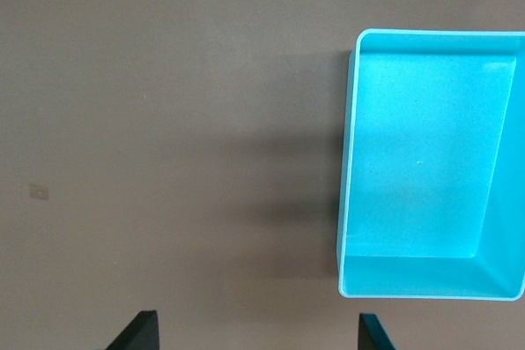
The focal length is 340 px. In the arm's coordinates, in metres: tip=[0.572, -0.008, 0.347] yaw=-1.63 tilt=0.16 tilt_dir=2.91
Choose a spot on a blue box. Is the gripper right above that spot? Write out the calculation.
Blue box: pixel (454, 113)
Going straight down, the gripper lands at: (280, 174)
Gap right in the picture ≈ 0.243 m
Gap up in the picture ≈ 0.086 m
Picture right, in the arm's axes = (cos(yaw), sin(yaw)) = (cos(-1.63), sin(-1.63)) = (-0.059, -0.998)
Picture up, in the arm's axes = (-sin(yaw), cos(yaw)) = (0.998, -0.059)
Move = gap right * picture right + gap up * picture up = 0.243 * (-0.059, -0.998) + 0.086 * (0.998, -0.059) = (0.071, -0.248) m
Target = tip + move = (0.572, -0.008) + (0.071, -0.248) = (0.643, -0.256) m
Length of the move = sqrt(0.071^2 + (-0.248)^2) = 0.258 m
Lined up (within 0.02 m)? 0.258 >= 0.02, so no
